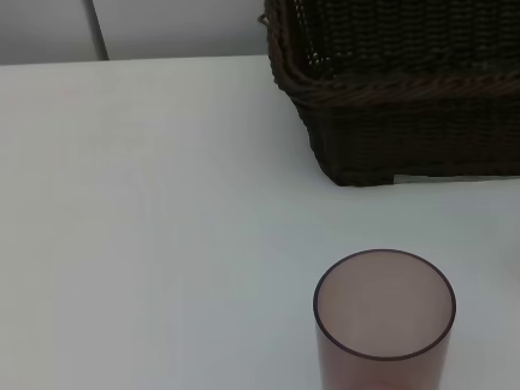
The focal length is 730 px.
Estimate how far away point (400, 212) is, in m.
0.535
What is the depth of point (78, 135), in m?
0.582
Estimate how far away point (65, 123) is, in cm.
59.1
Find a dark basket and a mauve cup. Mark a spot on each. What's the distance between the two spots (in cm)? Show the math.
Dark basket: pixel (406, 83), depth ≈ 46.8 cm
Mauve cup: pixel (384, 305), depth ≈ 40.0 cm
Gap in the image plane ≈ 14.0 cm
Depth gap = 46.8 - 40.0 = 6.8 cm
Straight-line distance = √(gap in the image plane² + depth gap²) = √(14.0² + 6.8²) = 15.6 cm
